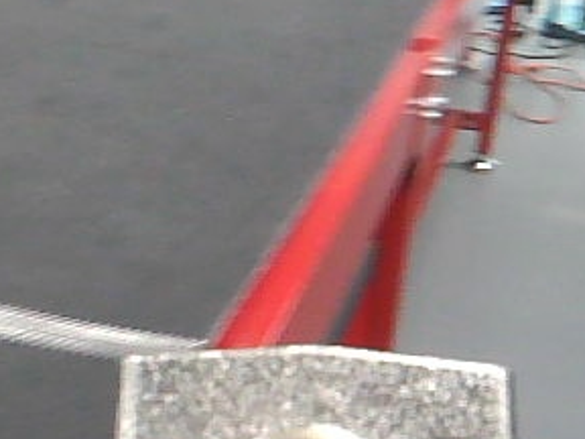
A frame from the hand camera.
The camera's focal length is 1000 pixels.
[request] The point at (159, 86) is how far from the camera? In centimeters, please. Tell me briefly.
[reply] Looking through the camera, the point at (159, 86) is about 92.7 cm away.
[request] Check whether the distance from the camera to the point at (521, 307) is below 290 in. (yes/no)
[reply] Yes
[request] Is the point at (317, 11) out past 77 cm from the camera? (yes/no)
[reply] Yes
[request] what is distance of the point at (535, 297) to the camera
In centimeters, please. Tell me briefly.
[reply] Seen from the camera, the point at (535, 297) lies at a depth of 310.0 cm.
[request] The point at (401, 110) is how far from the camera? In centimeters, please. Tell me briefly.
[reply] Relative to the camera, the point at (401, 110) sits at a depth of 101.6 cm.
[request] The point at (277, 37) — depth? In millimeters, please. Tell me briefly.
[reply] From the viewpoint of this photo, the point at (277, 37) is 1060 mm away.
